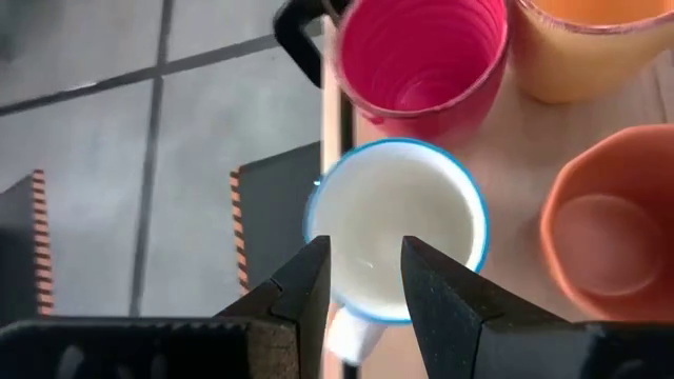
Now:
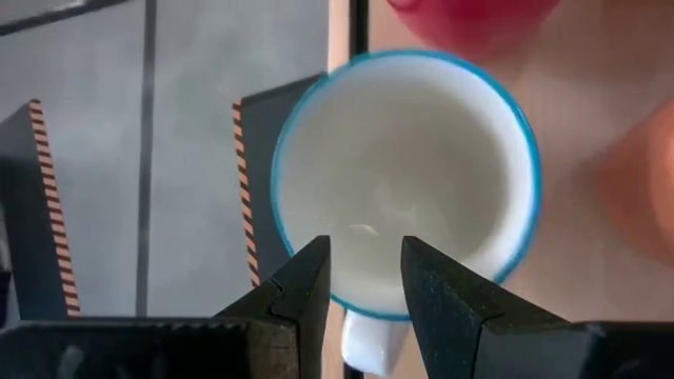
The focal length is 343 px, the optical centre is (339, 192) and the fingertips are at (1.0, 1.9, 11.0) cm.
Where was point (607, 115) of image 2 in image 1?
[535, 188]
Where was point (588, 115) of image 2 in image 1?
[522, 189]
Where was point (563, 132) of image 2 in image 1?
[505, 201]
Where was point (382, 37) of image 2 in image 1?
[365, 135]
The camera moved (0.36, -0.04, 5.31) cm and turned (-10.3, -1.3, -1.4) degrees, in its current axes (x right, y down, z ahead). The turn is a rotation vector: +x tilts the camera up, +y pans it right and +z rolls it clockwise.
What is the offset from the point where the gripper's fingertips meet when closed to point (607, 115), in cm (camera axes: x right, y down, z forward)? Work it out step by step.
Same point in image 1: (535, 188)
Lens distortion: small
Without the rotation = (535, 188) rotated by (10.3, 1.3, 1.4) degrees = (550, 130)
Parallax in x = 550 - 607 = -57 px
Pixels from centre = 550 - 339 = 211 px
Depth = (focal length × move right - pixels from centre × move ahead) / parallax = (343 × 0.36 - 211 × 5.31) / (-57) = (123.48 - 1120.41) / (-57) = -996.93 / (-57) = 17.5 cm
Right of the camera ≈ 13.9 cm
Down from the camera ≈ -4.0 cm
From the fingertips = (right, down, depth) - fingertips = (13.9, -4.0, 17.5) - (1.0, 1.9, 11.0) = (12.9, -5.9, 6.5) cm
Would closing now pinch that exact spot? no
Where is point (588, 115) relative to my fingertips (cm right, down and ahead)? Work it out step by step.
Same point in image 1: (522, 189)
Lens distortion: small
Without the rotation = (522, 189) rotated by (10.3, 1.3, 1.4) degrees = (536, 131)
Parallax in x = 536 - 588 = -52 px
Pixels from centre = 536 - 339 = 197 px
Depth = (focal length × move right - pixels from centre × move ahead) / parallax = (343 × 0.36 - 197 × 5.31) / (-52) = (123.48 - 1046.07) / (-52) = -922.59 / (-52) = 17.7 cm
Right of the camera ≈ 13.0 cm
Down from the camera ≈ -4.1 cm
From the fingertips = (right, down, depth) - fingertips = (13.0, -4.1, 17.7) - (1.0, 1.9, 11.0) = (12.0, -6.0, 6.7) cm
Would closing now pinch that exact spot? no
